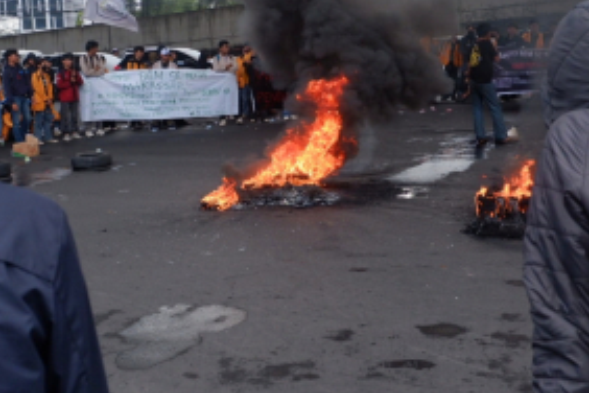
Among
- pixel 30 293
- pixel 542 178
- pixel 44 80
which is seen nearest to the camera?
pixel 30 293

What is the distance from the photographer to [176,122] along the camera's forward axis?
18111mm

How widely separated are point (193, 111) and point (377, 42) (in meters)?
7.77

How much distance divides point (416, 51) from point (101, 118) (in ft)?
28.1

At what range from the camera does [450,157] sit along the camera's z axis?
1169cm

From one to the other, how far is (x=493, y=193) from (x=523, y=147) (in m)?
5.06

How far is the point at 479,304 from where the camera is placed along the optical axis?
17.4 feet

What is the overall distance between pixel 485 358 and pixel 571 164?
298 cm

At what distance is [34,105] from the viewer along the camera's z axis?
1554 centimetres

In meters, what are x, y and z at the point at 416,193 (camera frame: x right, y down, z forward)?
(1.41, -0.05, 9.16)

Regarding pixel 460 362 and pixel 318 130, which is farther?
pixel 318 130

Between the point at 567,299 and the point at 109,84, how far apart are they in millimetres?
16303

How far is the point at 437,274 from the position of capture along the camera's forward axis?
600cm

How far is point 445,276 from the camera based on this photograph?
5941mm

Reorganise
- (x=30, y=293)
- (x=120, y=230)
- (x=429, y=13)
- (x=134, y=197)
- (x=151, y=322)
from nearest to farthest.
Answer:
(x=30, y=293) < (x=151, y=322) < (x=120, y=230) < (x=134, y=197) < (x=429, y=13)

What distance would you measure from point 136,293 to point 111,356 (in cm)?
120

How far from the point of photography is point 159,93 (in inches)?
679

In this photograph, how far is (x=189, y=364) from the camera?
14.6ft

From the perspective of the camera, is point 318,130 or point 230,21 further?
point 230,21

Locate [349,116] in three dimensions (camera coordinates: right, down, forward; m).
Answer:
(0.72, -1.07, 10.29)

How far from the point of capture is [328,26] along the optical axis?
10321 mm

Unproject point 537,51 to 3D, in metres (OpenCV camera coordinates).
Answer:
(5.63, -3.40, 18.27)

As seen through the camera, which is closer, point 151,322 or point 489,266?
point 151,322
